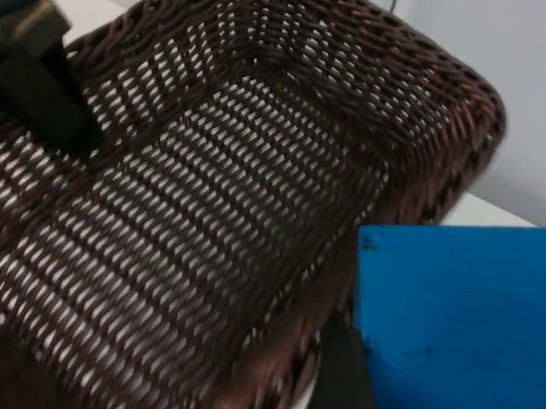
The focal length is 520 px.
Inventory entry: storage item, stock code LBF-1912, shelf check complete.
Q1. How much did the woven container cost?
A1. The photo can't show what it cost.

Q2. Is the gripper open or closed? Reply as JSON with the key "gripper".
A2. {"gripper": "open"}

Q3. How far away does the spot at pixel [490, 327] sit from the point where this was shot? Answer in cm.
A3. ~9.6 centimeters

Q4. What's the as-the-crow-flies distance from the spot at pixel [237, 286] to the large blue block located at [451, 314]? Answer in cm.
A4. ~32.2 centimeters

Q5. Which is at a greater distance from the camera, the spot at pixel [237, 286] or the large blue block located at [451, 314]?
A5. The spot at pixel [237, 286]

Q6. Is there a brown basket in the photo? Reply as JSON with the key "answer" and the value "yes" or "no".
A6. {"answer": "yes"}

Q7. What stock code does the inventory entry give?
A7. LBF-1912

